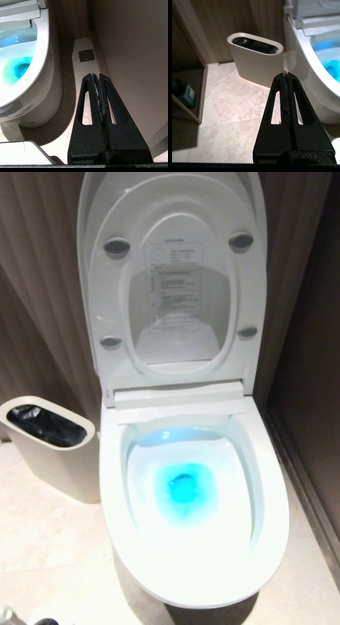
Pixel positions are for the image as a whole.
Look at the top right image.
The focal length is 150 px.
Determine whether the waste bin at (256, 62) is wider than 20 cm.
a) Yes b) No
a
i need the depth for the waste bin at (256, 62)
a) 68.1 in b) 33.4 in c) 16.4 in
b
